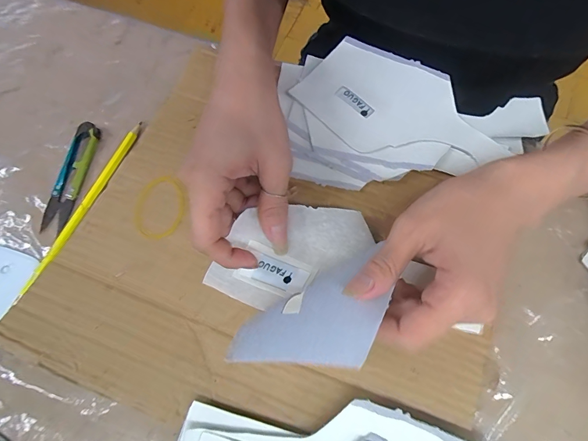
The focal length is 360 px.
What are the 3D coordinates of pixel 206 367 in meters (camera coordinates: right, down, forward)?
(-0.059, 0.100, 0.243)

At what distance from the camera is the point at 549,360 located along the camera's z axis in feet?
0.775

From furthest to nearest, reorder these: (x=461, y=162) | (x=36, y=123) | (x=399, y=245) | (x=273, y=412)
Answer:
(x=36, y=123), (x=461, y=162), (x=273, y=412), (x=399, y=245)

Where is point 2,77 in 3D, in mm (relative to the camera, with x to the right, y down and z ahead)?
(-277, -137, 348)

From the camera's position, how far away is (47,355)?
23.9cm

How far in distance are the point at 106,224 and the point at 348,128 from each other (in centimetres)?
20.5

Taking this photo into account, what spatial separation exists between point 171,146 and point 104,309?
13.7cm

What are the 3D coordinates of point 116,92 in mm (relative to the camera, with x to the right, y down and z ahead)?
(-162, -117, 332)

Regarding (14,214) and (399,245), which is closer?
(399,245)

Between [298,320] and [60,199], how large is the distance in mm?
228

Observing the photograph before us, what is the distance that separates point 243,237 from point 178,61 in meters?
0.190

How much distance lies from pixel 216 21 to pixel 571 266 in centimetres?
144.7

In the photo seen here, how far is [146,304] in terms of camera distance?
25.9 cm

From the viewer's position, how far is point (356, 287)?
0.635ft

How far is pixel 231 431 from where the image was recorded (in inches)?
8.73

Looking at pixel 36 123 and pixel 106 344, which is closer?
pixel 106 344

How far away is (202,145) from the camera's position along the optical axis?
0.223 m

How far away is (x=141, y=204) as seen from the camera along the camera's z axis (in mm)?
289

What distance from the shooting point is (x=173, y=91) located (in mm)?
325

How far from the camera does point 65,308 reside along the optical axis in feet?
0.842

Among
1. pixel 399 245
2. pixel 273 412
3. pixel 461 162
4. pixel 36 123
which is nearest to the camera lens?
pixel 399 245

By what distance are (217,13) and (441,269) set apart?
1.521m

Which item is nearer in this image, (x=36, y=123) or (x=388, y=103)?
(x=388, y=103)
